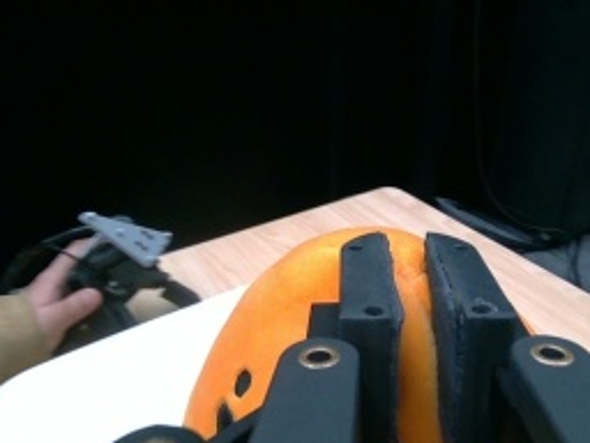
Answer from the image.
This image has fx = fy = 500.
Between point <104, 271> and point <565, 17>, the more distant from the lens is point <565, 17>.
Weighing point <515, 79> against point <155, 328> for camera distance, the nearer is point <155, 328>.
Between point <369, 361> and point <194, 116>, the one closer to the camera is point <369, 361>.
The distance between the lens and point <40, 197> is 4.5 feet.
